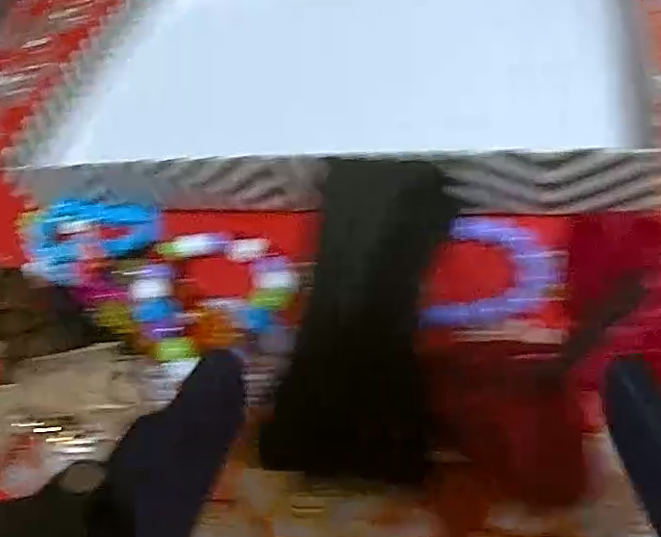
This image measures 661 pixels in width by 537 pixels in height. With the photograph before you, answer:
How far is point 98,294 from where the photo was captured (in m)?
0.246

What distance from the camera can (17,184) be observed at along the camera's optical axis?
29.7 cm

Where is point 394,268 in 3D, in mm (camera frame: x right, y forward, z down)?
(19, 178, 0)

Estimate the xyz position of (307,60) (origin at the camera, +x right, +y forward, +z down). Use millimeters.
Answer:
(-15, 313, -115)

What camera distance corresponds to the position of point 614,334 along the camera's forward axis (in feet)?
0.514

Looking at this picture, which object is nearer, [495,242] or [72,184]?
[495,242]

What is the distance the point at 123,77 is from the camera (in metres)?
0.374

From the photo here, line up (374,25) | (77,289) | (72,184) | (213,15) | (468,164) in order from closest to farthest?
(468,164)
(77,289)
(72,184)
(374,25)
(213,15)

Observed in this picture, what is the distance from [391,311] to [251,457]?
74mm

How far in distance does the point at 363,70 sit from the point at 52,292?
188 millimetres

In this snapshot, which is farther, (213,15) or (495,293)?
(213,15)

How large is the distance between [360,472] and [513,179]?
11.0cm

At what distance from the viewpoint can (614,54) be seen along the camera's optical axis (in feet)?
0.800

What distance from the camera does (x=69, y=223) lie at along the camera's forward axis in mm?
288

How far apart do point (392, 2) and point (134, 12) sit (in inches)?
7.53

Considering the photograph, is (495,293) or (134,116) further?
(134,116)

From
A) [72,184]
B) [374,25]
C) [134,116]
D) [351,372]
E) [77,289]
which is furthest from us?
[134,116]

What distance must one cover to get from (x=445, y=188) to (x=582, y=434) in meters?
0.090

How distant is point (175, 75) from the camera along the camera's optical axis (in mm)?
350

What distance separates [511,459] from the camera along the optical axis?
15.7cm

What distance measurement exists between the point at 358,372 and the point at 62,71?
39.1cm

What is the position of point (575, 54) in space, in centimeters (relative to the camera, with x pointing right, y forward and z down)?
(11.7, 25.2, -10.2)

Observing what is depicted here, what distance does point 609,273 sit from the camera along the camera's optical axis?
174 millimetres
